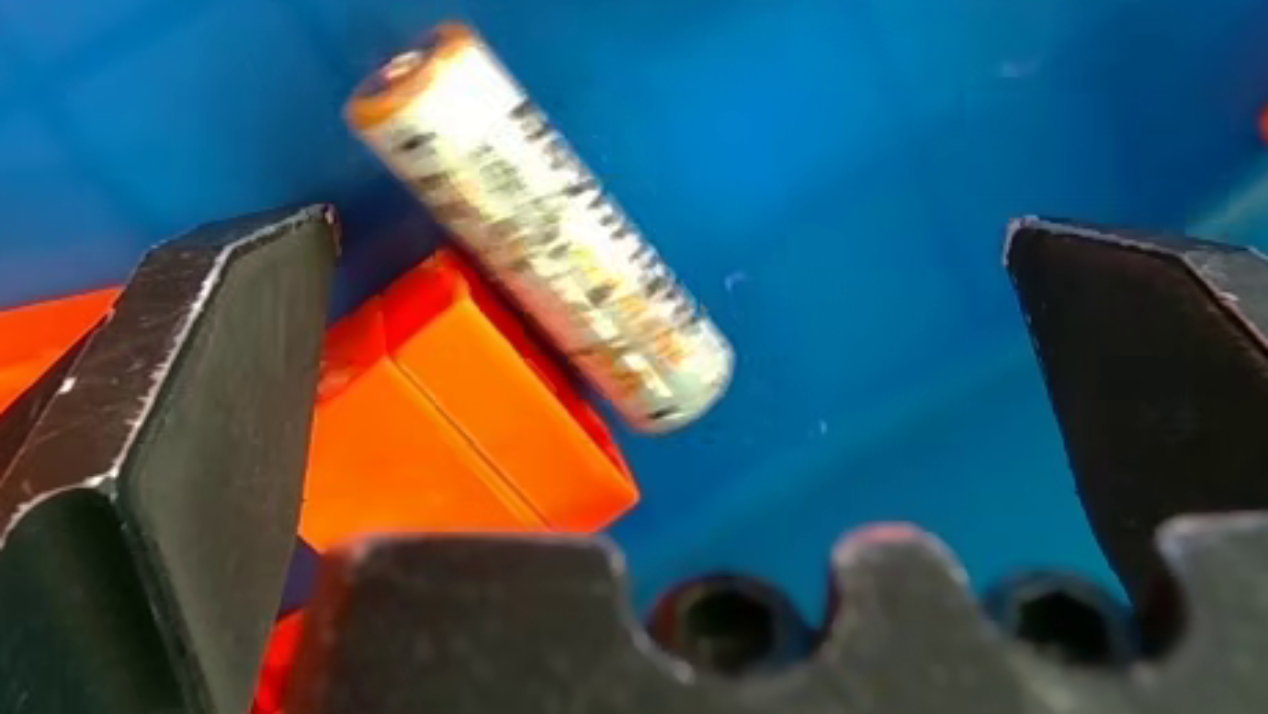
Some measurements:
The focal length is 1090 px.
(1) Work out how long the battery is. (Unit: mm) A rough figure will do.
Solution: It's about 48 mm long.
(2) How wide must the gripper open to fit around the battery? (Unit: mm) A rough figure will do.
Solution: 14 mm wide.
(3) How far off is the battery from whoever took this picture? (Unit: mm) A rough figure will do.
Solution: I'd estimate 99 mm.
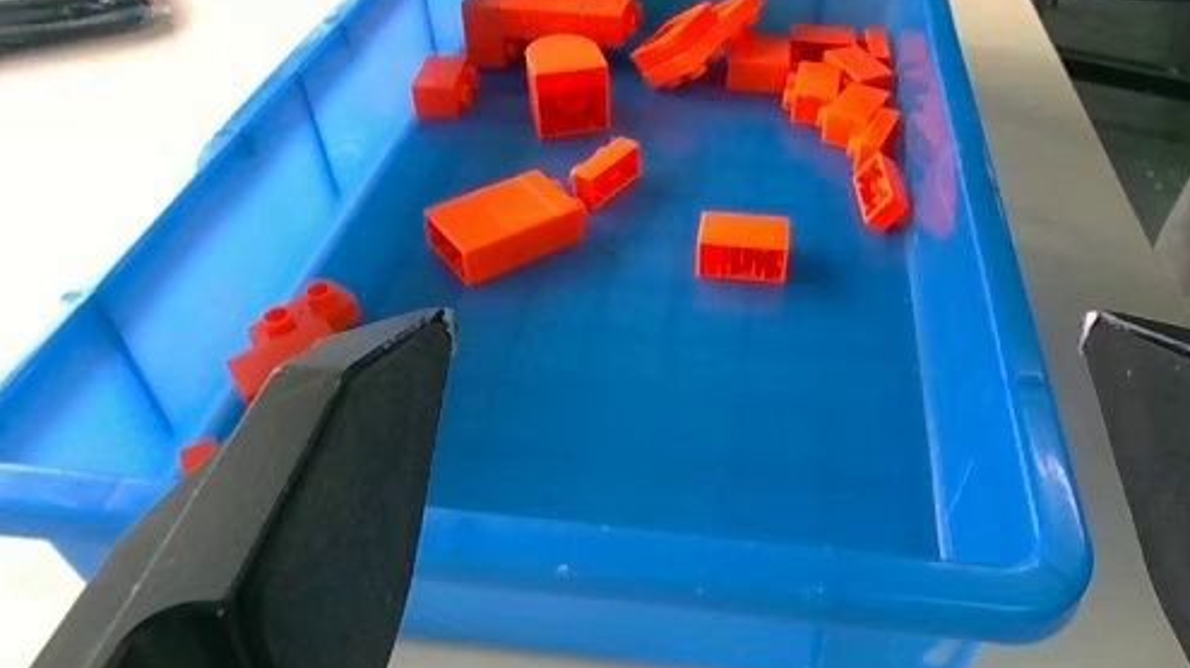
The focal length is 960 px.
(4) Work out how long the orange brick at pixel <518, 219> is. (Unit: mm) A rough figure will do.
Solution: It's about 49 mm long.
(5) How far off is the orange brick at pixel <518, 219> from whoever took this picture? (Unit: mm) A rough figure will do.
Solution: I'd estimate 319 mm.
